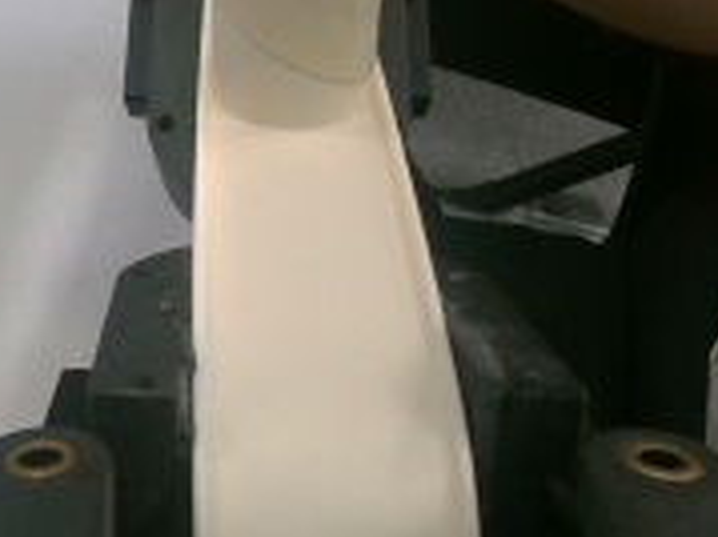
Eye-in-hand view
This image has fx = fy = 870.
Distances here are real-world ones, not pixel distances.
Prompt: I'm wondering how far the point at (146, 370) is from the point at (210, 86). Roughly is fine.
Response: roughly 3 cm

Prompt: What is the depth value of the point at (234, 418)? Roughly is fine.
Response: Roughly 7 cm from the viewpoint.

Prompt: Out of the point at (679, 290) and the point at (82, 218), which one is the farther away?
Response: I think the point at (679, 290).

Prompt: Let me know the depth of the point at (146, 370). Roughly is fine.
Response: I'd estimate 8 cm.

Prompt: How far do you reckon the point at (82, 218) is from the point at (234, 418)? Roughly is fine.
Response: Best guess: 22 cm.

